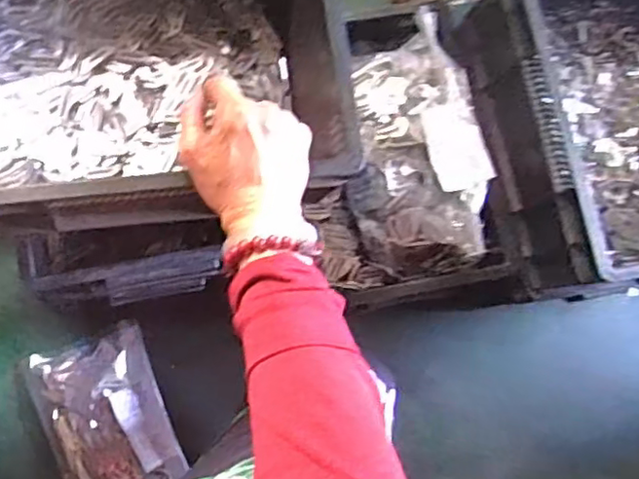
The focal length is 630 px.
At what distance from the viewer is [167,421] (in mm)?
710

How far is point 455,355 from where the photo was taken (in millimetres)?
859

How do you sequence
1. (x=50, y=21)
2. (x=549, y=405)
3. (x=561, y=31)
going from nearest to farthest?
(x=50, y=21) < (x=561, y=31) < (x=549, y=405)

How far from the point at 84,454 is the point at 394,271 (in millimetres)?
419

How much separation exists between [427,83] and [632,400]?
0.501m

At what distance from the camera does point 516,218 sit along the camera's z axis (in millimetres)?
766

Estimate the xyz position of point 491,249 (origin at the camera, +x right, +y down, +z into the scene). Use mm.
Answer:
(184, 16, 787)

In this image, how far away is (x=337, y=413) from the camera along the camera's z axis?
13.13 inches

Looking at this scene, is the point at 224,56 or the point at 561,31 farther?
the point at 561,31

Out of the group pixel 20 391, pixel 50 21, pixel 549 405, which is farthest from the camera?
pixel 549 405

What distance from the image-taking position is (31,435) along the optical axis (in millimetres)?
684

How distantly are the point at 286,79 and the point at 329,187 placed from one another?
0.137m

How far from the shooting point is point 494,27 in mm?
756

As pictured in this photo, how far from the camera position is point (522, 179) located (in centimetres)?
75.3

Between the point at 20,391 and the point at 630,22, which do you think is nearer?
the point at 20,391

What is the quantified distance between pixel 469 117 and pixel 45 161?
0.448 meters

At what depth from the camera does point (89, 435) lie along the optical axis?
681 mm

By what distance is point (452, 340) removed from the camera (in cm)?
85.5

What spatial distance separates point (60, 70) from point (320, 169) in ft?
0.805

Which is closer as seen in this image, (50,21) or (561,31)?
(50,21)

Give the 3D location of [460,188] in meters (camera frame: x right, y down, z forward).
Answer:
(0.136, -0.050, 0.717)

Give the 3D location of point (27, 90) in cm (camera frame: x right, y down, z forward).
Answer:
(-25.7, -13.1, 51.8)

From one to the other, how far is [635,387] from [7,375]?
806 mm
